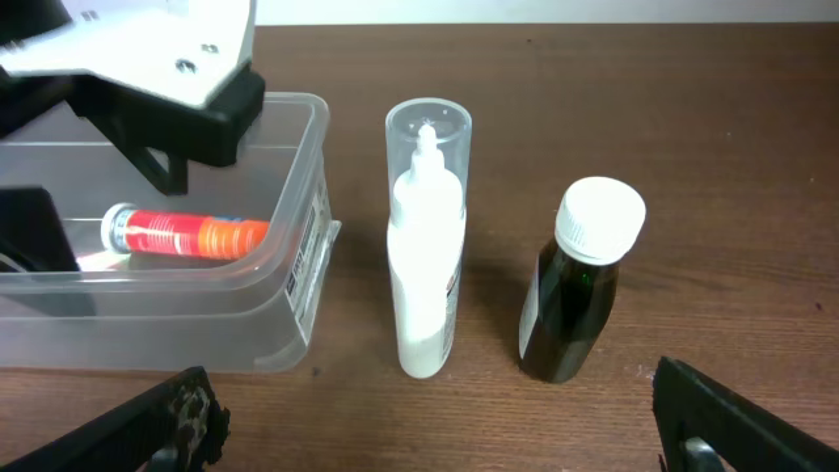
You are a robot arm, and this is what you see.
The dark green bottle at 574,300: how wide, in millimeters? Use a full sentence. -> To grasp the dark green bottle at 574,300, the gripper must open about 34 mm.
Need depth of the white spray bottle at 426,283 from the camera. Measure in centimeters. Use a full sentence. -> Relative to the camera, the white spray bottle at 426,283 sits at a depth of 16.9 cm.
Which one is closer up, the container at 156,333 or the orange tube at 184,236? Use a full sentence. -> Of the container at 156,333 and the orange tube at 184,236, nearest the camera position is the container.
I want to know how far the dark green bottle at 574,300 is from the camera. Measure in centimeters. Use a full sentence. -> Looking through the camera, the dark green bottle at 574,300 is about 17.7 cm away.
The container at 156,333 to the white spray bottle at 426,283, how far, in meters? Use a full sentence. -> The distance separating the container at 156,333 and the white spray bottle at 426,283 is roughly 0.123 m.
